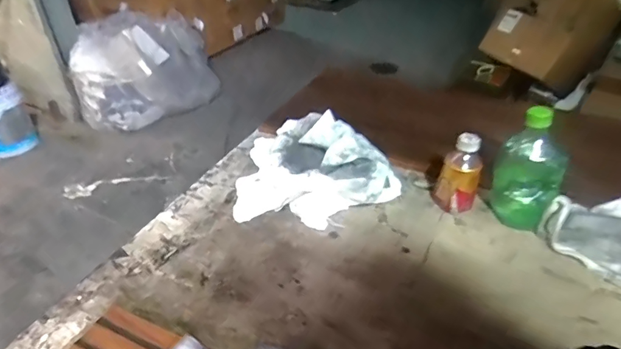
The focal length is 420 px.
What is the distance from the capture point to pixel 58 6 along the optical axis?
230.7cm

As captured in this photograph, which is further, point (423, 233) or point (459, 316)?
point (423, 233)

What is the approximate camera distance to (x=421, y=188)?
754mm

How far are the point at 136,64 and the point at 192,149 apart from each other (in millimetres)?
536

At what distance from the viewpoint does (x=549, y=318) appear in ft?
1.81

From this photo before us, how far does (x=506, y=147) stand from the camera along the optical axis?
0.65 metres

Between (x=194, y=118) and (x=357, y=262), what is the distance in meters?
1.88

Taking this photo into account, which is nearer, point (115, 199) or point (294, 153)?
point (294, 153)

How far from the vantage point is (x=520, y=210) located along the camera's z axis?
68.5 centimetres

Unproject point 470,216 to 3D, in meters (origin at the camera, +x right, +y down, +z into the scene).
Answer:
(0.270, 0.072, 0.709)

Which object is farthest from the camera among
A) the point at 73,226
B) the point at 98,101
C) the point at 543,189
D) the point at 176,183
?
the point at 98,101

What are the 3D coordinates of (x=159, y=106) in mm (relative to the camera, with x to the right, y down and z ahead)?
(-877, -397, 2432)

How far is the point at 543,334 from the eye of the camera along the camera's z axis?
1.739 feet

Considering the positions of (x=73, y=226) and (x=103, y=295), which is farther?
(x=73, y=226)

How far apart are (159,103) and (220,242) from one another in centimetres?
199.8

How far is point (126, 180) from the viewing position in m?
2.12

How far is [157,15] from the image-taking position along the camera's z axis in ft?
8.67

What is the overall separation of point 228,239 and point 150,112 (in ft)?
6.57

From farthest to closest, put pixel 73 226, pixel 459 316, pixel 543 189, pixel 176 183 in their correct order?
1. pixel 176 183
2. pixel 73 226
3. pixel 543 189
4. pixel 459 316

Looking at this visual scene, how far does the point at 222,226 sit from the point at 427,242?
0.32m

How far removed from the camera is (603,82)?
2241 mm

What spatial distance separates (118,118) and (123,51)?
0.39m

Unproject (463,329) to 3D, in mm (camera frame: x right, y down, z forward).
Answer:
(190, 193, 521)
